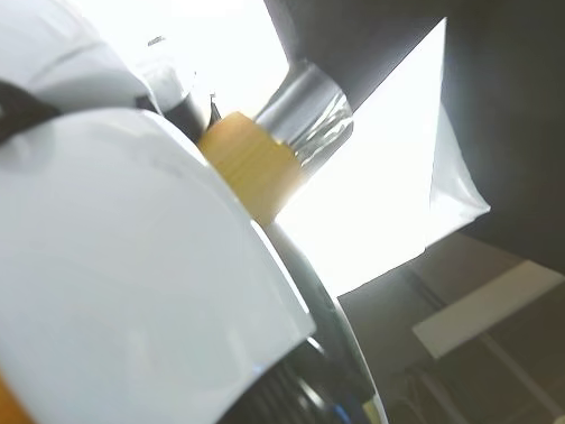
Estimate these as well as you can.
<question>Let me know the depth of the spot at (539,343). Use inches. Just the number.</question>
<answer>67.5</answer>
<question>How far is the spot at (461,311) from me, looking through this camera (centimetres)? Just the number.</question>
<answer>181.7</answer>
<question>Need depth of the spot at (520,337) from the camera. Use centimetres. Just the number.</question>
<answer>176.8</answer>
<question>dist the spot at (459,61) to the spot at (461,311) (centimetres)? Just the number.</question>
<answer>162.7</answer>
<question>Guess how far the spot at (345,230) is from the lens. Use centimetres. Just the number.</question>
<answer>65.2</answer>
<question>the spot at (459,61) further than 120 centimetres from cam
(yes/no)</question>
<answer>No</answer>
